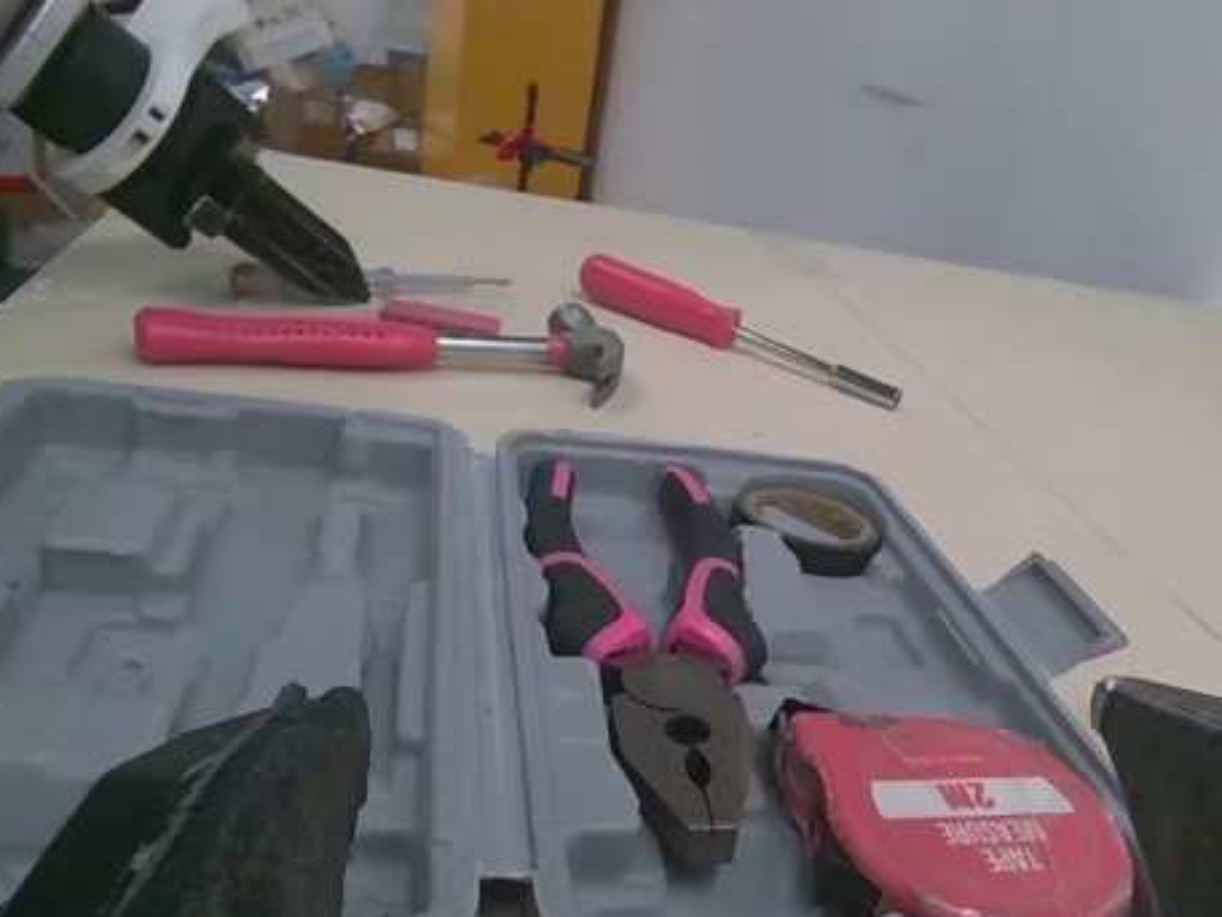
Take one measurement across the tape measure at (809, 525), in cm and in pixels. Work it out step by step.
Physical size ≈ 4.3 cm
Opposite edges: (749, 488), (867, 562)
Size in pixels = √((867 − 749)² + (562 − 488)²) = 139 px
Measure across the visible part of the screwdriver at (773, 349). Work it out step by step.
Physical size ≈ 17.8 cm
Opposite edges: (583, 271), (898, 400)
Size in pixels = √((898 − 583)² + (400 − 271)²) = 340 px
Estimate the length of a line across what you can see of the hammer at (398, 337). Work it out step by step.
Physical size ≈ 17.9 cm
Opposite edges: (141, 312), (624, 359)
Size in pixels = √((624 − 141)² + (359 − 312)²) = 485 px
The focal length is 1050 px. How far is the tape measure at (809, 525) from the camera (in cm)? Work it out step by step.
Distance = focal length × physical size ÷ size in pixels = 1050 × 4.3 ÷ 139 = 32.5 cm
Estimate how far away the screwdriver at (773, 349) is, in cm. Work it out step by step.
Distance = focal length × physical size ÷ size in pixels = 1050 × 17.8 ÷ 340 = 55.0 cm
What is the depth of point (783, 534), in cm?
30.4
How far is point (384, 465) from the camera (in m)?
0.294
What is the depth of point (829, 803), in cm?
19.4
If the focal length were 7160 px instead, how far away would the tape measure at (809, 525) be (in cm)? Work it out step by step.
Distance = focal length × physical size ÷ size in pixels = 7160 × 4.3 ÷ 139 = 221.5 cm
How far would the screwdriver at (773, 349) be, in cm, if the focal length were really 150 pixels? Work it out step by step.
Distance = focal length × physical size ÷ size in pixels = 150 × 17.8 ÷ 340 = 7.9 cm
